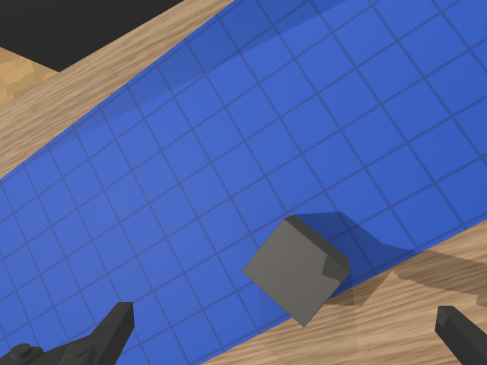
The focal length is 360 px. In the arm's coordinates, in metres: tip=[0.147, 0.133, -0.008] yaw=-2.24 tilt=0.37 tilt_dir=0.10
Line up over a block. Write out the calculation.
Block: pixel (297, 268)
Where the gripper would land: (307, 271)
Gap right in the picture ≈ -0.005 m
Gap up in the picture ≈ 0.001 m
Picture right, in the arm's axes = (cos(yaw), sin(yaw)) = (cos(-2.24), sin(-2.24)) = (-0.620, -0.784)
Picture up, in the arm's axes = (-sin(yaw), cos(yaw)) = (0.784, -0.620)
Move = gap right · picture right + gap up · picture up = -0.005 · (-0.620, -0.784) + 0.001 · (0.784, -0.620) = (0.004, 0.003) m
Goal = tip + move = (0.147, 0.133) + (0.004, 0.003) = (0.151, 0.136) m
Distance to move = √(0.004² + 0.003²) = 0.005 m
Lined up already (within 0.02 m)? 0.005 < 0.02, so yes
